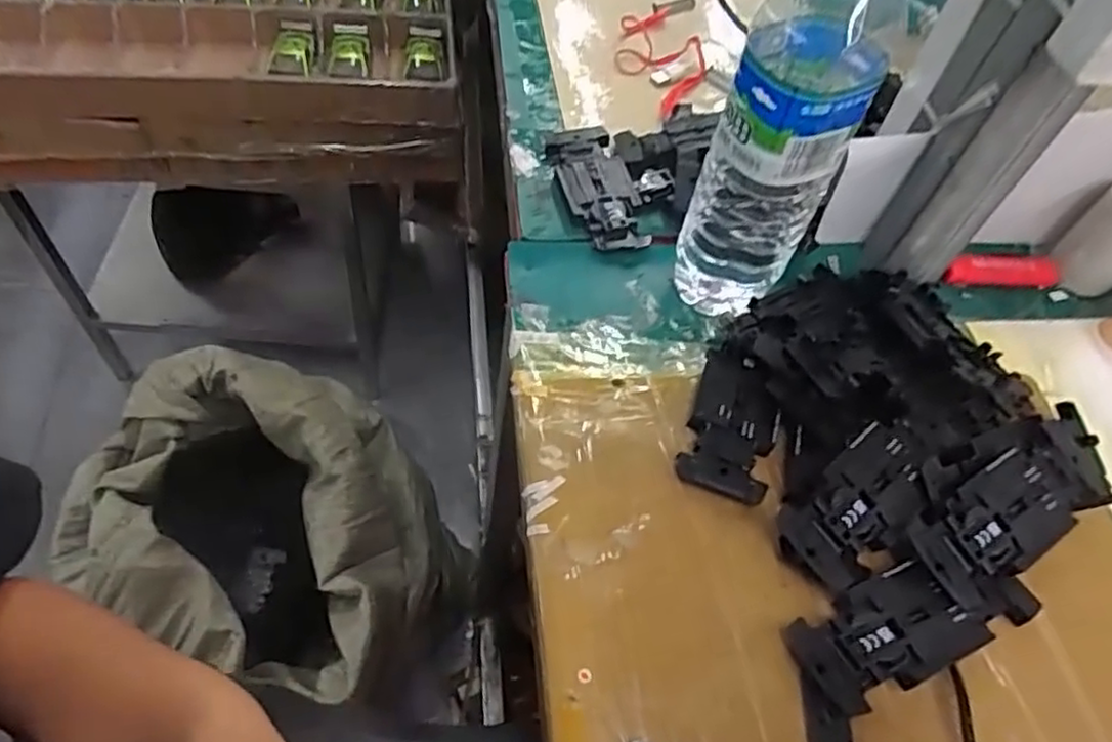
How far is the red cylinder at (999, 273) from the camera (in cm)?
47.1
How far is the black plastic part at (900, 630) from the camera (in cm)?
32.7
